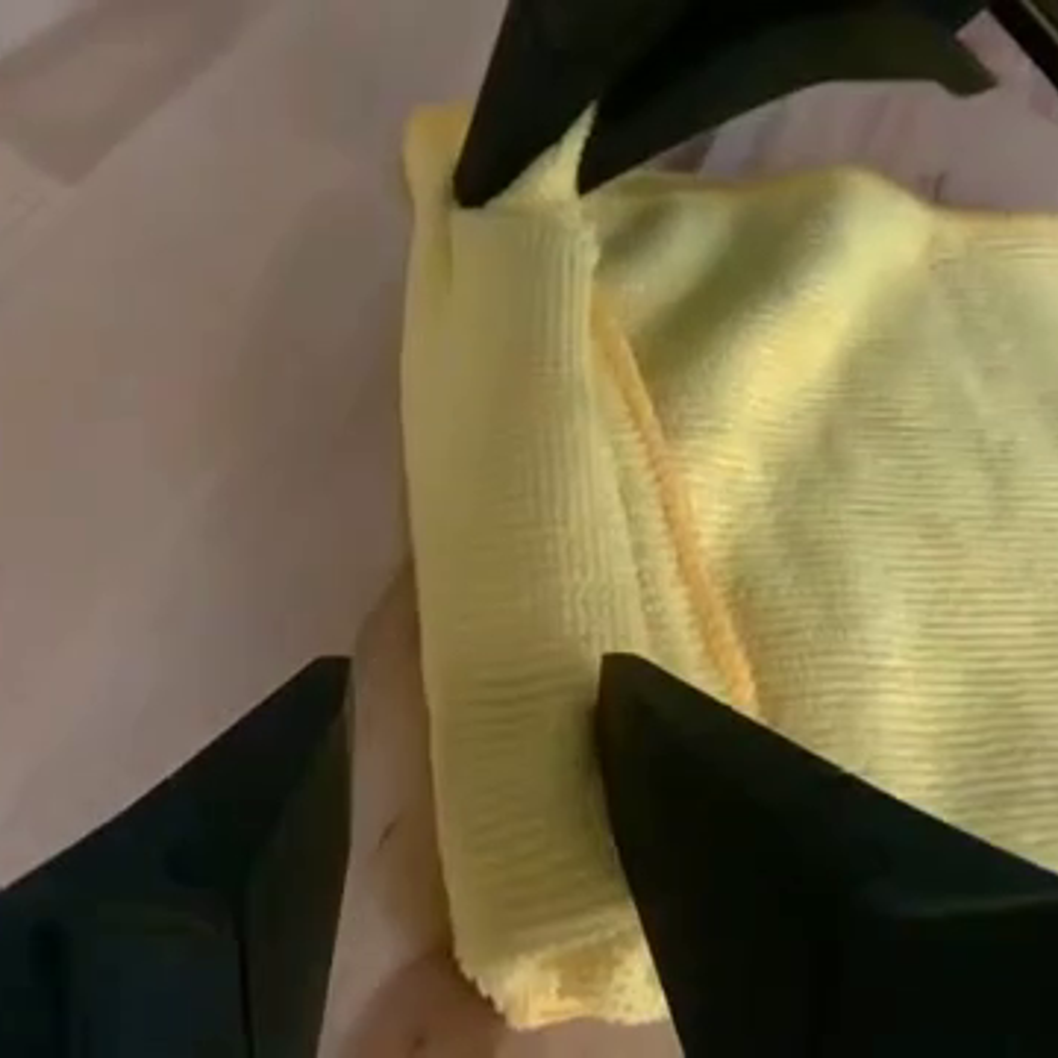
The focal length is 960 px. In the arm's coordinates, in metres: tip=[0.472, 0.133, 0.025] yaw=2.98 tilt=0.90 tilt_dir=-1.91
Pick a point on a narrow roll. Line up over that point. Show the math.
Narrow roll: at (504, 589)
Where the gripper would land: (455, 729)
Error right in the image ~ 0.006 m
Error up in the image ~ 0.018 m
Image right, in the arm's axes = (cos(yaw), sin(yaw)) = (cos(2.98), sin(2.98)) = (-0.987, 0.161)
Image up, in the arm's axes = (-sin(yaw), cos(yaw)) = (-0.161, -0.987)
Move = error right * image right + error up * image up = 0.006 * (-0.987, 0.161) + 0.018 * (-0.161, -0.987) = (-0.009, -0.017) m
Goal = tip + move = (0.472, 0.133) + (-0.009, -0.017) = (0.463, 0.116) m
Distance to move = sqrt((-0.009)**2 + (-0.017)**2) = 0.019 m
Lined up to begin with (within 0.02 m)? 0.019 < 0.02, so yes
